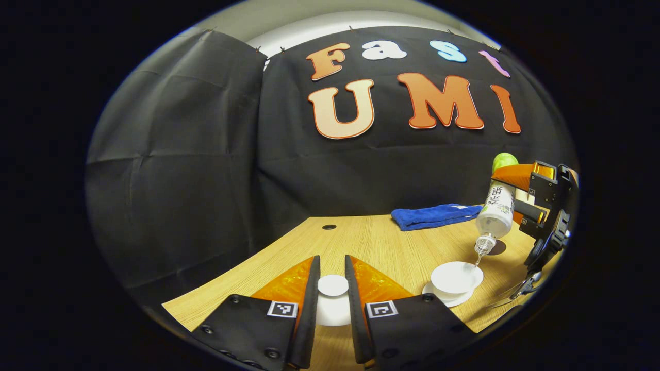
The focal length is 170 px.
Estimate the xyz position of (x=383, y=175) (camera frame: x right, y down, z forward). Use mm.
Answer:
(237, -64, 702)

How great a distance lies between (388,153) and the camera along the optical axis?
2.216 feet

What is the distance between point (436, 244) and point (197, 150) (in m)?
0.903

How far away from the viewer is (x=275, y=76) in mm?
794

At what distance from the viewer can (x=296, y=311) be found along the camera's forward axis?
0.198ft

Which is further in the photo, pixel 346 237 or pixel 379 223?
pixel 379 223

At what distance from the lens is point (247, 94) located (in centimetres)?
71.3

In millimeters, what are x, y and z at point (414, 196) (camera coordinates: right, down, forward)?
(373, 39, 666)

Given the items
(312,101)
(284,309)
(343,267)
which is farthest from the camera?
(312,101)

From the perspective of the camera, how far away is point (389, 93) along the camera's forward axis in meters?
0.612

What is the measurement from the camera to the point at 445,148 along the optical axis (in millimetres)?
566

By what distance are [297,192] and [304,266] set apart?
2.459ft

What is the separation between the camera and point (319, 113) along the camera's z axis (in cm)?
76.6

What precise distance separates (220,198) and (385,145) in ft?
2.451

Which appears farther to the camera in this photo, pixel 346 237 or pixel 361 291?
pixel 346 237

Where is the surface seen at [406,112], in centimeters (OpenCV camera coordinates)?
(33.7, -38.3, 60.3)

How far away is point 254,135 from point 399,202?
2.734ft

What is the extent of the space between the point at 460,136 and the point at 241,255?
114.6 centimetres

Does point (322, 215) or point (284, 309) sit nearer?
point (284, 309)

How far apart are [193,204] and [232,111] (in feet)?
1.755

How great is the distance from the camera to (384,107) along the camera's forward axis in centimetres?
63.8

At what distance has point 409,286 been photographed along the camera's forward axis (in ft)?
0.770

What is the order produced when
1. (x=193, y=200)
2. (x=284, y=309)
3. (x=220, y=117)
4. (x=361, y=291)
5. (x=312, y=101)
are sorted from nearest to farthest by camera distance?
(x=284, y=309) < (x=361, y=291) < (x=193, y=200) < (x=220, y=117) < (x=312, y=101)
